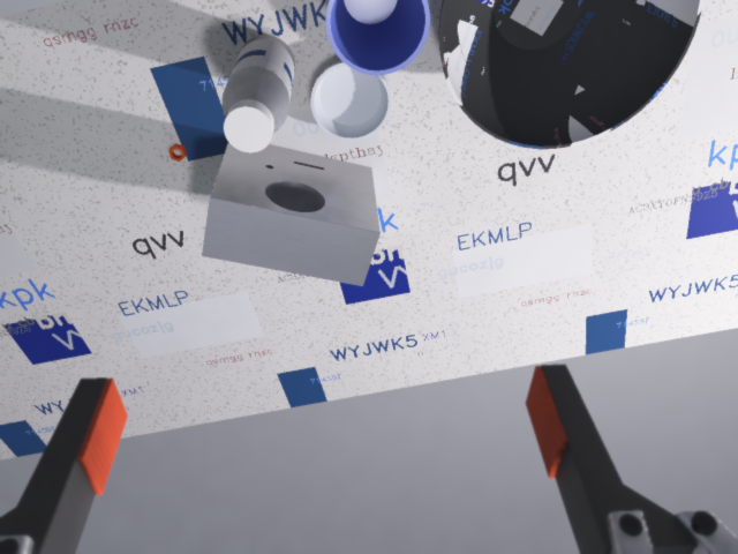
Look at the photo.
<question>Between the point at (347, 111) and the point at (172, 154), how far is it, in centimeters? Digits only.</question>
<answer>16</answer>
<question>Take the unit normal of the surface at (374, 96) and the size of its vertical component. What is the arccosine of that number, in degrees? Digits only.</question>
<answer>0</answer>
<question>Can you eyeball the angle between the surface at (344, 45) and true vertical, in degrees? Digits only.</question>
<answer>7</answer>
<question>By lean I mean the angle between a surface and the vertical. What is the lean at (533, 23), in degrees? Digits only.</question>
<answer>90</answer>
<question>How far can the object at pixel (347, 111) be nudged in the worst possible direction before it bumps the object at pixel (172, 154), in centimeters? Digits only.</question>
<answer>12</answer>
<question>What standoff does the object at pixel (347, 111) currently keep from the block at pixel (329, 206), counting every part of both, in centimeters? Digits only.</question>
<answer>3</answer>
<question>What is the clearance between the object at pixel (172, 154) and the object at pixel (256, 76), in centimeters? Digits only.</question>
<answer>8</answer>
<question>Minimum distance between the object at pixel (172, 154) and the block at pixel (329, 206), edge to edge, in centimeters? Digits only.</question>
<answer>3</answer>
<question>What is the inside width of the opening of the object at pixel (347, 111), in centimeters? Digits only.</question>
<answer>6</answer>
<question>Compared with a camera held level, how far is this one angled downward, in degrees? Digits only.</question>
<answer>54</answer>
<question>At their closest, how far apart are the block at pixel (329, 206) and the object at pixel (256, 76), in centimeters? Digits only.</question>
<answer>5</answer>
